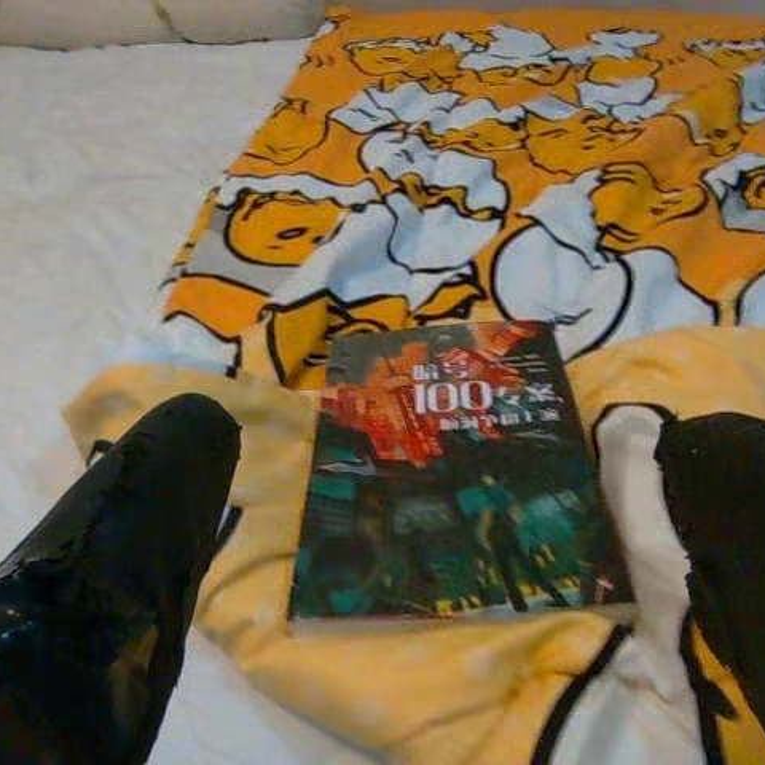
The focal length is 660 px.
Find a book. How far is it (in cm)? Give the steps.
Location: (455, 472)
Edges: (312, 476), (593, 466)
Apparent size = sqrt((593 - 312)**2 + (476 - 466)**2) = 281 px
Physical size ~ 13.5 cm
Depth = focal length * physical size / apparent size = 660 * 13.5 / 281 = 31.7 cm
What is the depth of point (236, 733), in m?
0.263
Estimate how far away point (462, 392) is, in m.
0.364
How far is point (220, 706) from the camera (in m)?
0.270
